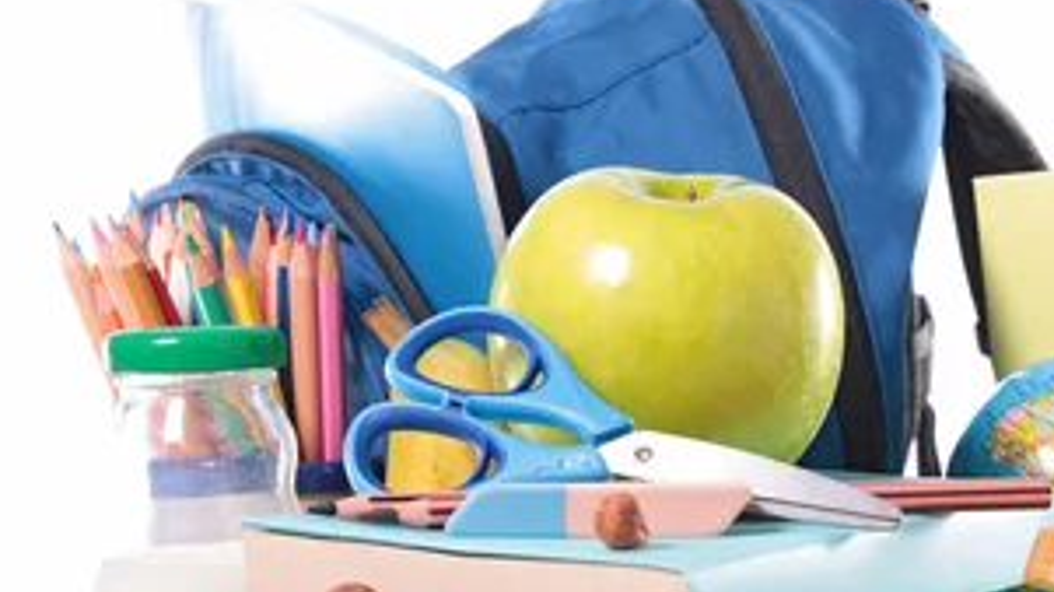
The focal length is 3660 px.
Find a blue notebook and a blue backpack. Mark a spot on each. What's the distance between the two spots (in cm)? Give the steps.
Blue notebook: pixel (639, 583), depth ≈ 82.4 cm
Blue backpack: pixel (639, 106), depth ≈ 124.6 cm
Difference in the image plane ≈ 15.2 cm
Depth difference = 124.6 − 82.4 = 42.2 cm
Straight-line distance = √(difference in the image plane² + depth difference²) = √(15.2² + 42.2²) = 44.9 cm
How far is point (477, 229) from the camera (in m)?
1.177
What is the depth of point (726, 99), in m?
1.247
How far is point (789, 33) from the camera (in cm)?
126.6
